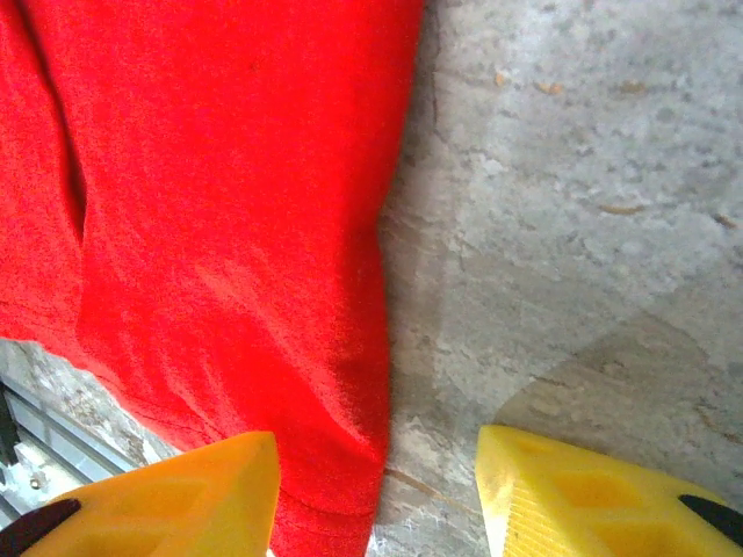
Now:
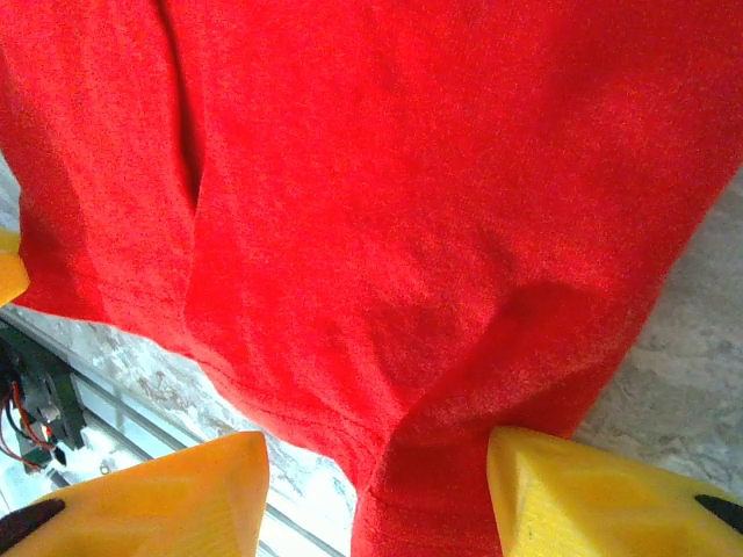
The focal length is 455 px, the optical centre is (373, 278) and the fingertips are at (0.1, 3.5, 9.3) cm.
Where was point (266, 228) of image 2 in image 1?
[132, 258]
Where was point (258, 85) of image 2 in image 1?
[111, 140]
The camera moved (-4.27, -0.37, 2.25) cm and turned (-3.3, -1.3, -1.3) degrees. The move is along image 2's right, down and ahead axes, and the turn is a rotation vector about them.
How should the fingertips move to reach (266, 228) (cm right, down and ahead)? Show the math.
In image 1: (132, 258)
Lens distortion: small
Without the rotation = (132, 258) rotated by (3.3, 1.3, 1.3) degrees = (145, 227)
Parallax in x = 145 - 266 = -121 px
Pixels from centre = 145 - 373 = -228 px
Depth = (focal length * move right - pixels from centre * move ahead) / parallax = (455 * (-4.27) - (-228) * 2.25) / (-121) = (-1942.85 - (-513)) / (-121) = -1429.85 / (-121) = 11.8 cm
Right of the camera = (x - centre x) * depth / focal length = (266 - 373) * 11.8 / 455 = -2.8 cm
Down from the camera = (y - centre y) * depth / focal length = (228 - 278) * 11.8 / 455 = -1.3 cm
Offset = (right, down, depth) - fingertips = (-2.8, -1.3, 11.8) - (0.1, 3.5, 9.3) = (-2.9, -4.8, 2.5) cm
Between the fingers? no
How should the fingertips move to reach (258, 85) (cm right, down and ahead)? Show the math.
In image 1: (111, 140)
Lens distortion: small
Without the rotation = (111, 140) rotated by (3.3, 1.3, 1.3) degrees = (123, 107)
Parallax in x = 123 - 258 = -135 px
Pixels from centre = 123 - 373 = -250 px
Depth = (focal length * move right - pixels from centre * move ahead) / parallax = (455 * (-4.27) - (-250) * 2.25) / (-135) = (-1942.85 - (-562.5)) / (-135) = -1380.35 / (-135) = 10.2 cm
Right of the camera = (x - centre x) * depth / focal length = (258 - 373) * 10.2 / 455 = -2.6 cm
Down from the camera = (y - centre y) * depth / focal length = (85 - 278) * 10.2 / 455 = -4.3 cm
Offset = (right, down, depth) - fingertips = (-2.6, -4.3, 10.2) - (0.1, 3.5, 9.3) = (-2.7, -7.8, 0.9) cm
Between the fingers? no
